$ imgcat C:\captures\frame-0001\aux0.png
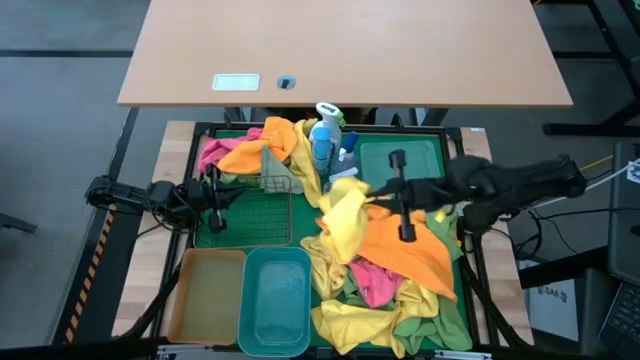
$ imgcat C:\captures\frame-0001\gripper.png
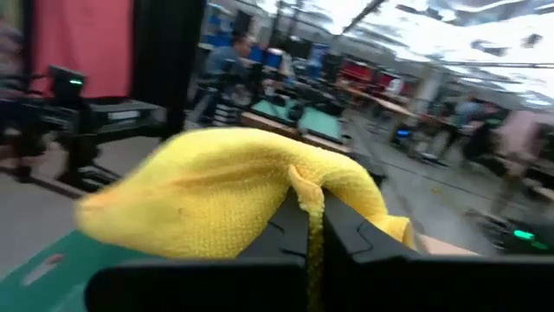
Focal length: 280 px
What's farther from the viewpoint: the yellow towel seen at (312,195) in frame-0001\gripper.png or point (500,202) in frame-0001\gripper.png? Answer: Point (500,202) in frame-0001\gripper.png
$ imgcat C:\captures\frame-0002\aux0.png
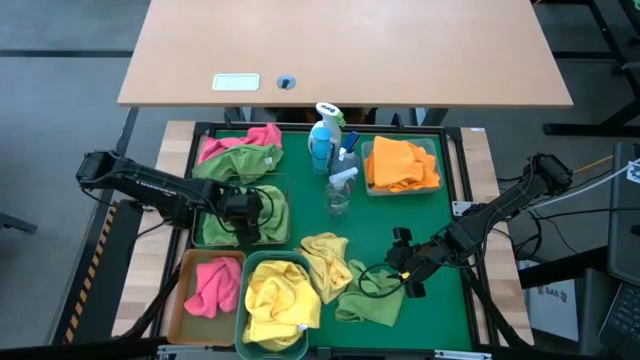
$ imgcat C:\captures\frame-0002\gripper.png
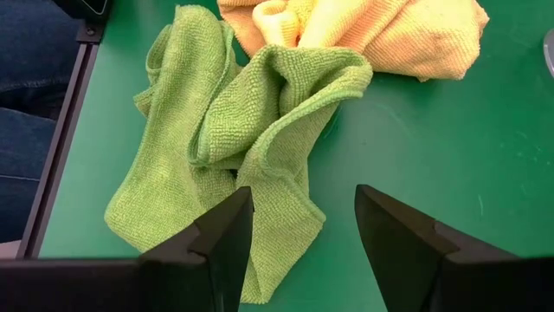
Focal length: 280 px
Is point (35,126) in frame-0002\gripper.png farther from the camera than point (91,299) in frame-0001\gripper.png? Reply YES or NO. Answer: YES
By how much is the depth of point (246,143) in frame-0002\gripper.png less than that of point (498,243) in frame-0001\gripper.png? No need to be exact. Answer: 3.2 metres
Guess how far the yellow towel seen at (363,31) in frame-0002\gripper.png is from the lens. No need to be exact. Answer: 0.2 metres
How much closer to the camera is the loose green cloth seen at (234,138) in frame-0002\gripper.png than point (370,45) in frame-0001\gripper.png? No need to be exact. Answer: 5.1 metres
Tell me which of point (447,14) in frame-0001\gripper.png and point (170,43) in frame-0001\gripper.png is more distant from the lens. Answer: Point (447,14) in frame-0001\gripper.png
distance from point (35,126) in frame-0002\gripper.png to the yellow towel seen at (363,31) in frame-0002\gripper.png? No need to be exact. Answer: 0.5 metres
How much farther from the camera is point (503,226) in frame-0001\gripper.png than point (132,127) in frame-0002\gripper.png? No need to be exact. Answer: 3.3 metres
